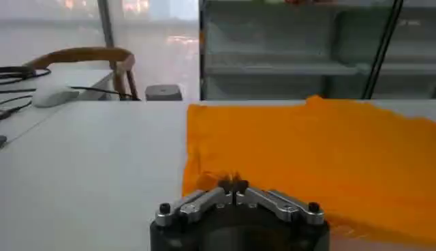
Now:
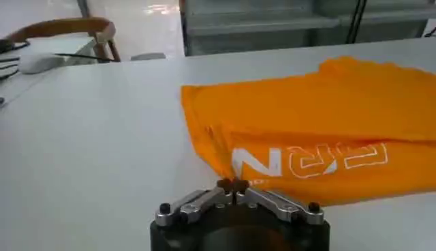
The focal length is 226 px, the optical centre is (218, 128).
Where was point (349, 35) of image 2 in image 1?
[367, 84]
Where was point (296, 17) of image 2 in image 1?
[313, 62]
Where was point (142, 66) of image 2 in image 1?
[155, 108]
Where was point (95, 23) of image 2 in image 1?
[116, 53]
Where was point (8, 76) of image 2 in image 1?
[19, 108]
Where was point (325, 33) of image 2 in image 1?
[341, 79]
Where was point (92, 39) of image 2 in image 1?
[111, 72]
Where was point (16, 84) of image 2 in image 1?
[25, 119]
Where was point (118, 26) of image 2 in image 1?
[138, 56]
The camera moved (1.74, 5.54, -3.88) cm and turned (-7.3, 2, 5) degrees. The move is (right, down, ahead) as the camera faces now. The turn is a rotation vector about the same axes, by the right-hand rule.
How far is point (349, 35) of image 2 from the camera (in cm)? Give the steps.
Match in image 1: (367, 84)
Lens distortion: small
With the camera's turn undone = (367, 84) rotated by (7.3, -2, -5) degrees = (355, 42)
Disparity in y = 42 − 35 = 7 px, too small to triangulate
Estimated depth ≈ 128.2 cm
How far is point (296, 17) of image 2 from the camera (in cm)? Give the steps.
Match in image 1: (313, 62)
Lens distortion: small
With the camera's turn undone = (313, 62) rotated by (7.3, -2, -5) degrees = (301, 22)
Disparity in x = 301 − 296 = 5 px, too small to triangulate
Estimated depth ≈ 141.6 cm
